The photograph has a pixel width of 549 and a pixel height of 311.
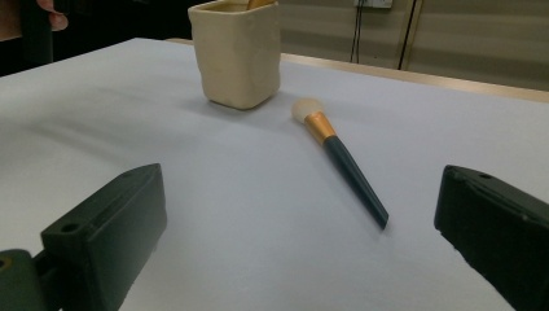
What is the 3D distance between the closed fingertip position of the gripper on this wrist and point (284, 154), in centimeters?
15.4

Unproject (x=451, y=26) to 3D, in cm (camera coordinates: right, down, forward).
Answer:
(78.5, -56.9, 123.7)

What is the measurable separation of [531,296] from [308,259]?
0.405ft

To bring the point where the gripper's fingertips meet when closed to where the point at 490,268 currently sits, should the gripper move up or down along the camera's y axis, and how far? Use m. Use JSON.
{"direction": "down", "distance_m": 0.024}

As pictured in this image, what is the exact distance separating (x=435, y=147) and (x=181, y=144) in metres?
0.248

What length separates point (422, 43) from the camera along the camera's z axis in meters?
1.325

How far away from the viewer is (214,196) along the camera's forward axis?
225 mm

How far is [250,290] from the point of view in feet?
0.535

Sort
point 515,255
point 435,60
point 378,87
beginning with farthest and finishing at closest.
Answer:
1. point 435,60
2. point 378,87
3. point 515,255

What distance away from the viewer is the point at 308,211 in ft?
0.685

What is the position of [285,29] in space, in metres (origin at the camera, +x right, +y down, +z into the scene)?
(0.065, -0.713, 1.593)

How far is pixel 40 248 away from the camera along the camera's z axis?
0.630 ft

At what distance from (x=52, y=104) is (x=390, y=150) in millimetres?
431

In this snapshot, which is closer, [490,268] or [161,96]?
[490,268]

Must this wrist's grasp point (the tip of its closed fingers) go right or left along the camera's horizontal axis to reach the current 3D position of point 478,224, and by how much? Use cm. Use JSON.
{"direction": "right", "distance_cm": 4.8}

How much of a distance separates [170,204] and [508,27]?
1505 mm

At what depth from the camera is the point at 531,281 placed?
64 mm

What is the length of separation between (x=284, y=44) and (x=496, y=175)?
1567 millimetres

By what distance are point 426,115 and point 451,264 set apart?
191mm

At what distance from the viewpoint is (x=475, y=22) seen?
1.190 metres

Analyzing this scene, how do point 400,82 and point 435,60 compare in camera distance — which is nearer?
point 400,82

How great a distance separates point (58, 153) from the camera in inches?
11.18

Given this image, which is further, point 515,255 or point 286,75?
point 286,75

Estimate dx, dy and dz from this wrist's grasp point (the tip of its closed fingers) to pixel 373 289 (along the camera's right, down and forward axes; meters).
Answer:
(0.048, 0.071, 0.048)

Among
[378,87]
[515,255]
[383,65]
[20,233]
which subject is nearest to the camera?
[515,255]

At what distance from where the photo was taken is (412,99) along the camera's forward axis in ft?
1.138

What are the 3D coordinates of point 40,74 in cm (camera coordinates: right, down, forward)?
(-40.0, -13.8, 47.9)
